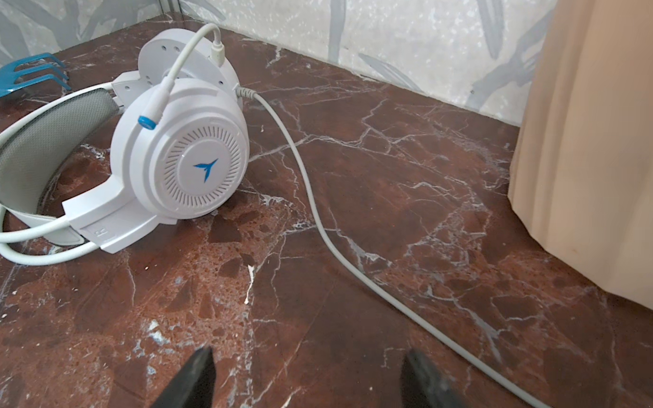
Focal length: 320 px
Operator: Of pixel x=545, y=140 and pixel x=40, y=176, which has the smaller depth?
Robot: pixel x=545, y=140
Operator: what is distance of pixel x=118, y=100 to the camera
Robot: approximately 30.3 cm
Operator: Quick one: pixel x=172, y=153 or pixel x=257, y=19, which is farther out from the camera?
Robot: pixel x=257, y=19
Operator: i need the depth for pixel x=455, y=278
Robot: approximately 22.8 cm
Operator: camera to pixel x=84, y=13 distance pls
Robot: approximately 51.1 cm
